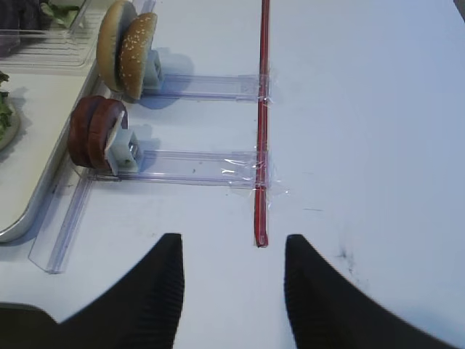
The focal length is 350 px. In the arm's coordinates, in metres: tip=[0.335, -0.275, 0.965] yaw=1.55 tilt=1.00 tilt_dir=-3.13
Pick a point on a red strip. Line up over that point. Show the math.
Red strip: at (261, 182)
Where the gripper would land: (245, 346)
Gap right in the image ≈ 0.018 m
Gap up in the image ≈ 0.137 m
Image right, in the arm's axes = (cos(yaw), sin(yaw)) = (cos(1.55), sin(1.55)) = (0.021, 1.000)
Image up, in the arm's axes = (-sin(yaw), cos(yaw)) = (-1.000, 0.021)
Move = gap right · image right + gap up · image up = 0.018 · (0.021, 1.000) + 0.137 · (-1.000, 0.021) = (-0.137, 0.021) m
Target = tip + move = (0.335, -0.275) + (-0.137, 0.021) = (0.198, -0.254) m
Length of the move = √((-0.137)² + 0.021²) = 0.139 m
Lined up already (within 0.02 m)? 0.139 ≥ 0.02, so no
